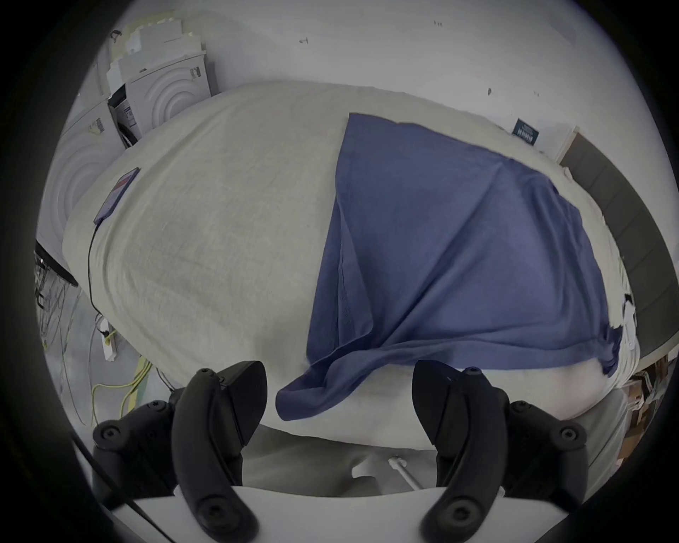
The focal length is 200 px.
Seen from the camera, the spot at pixel (260, 268) lies at a depth of 16.7 cm.
Seen from the camera, the spot at pixel (515, 301) lies at a depth of 16.2 cm.
Seen from the camera, the spot at pixel (358, 220) lies at a depth of 19.8 cm.
Seen from the camera, the spot at pixel (321, 285) lies at a depth of 16.1 cm.
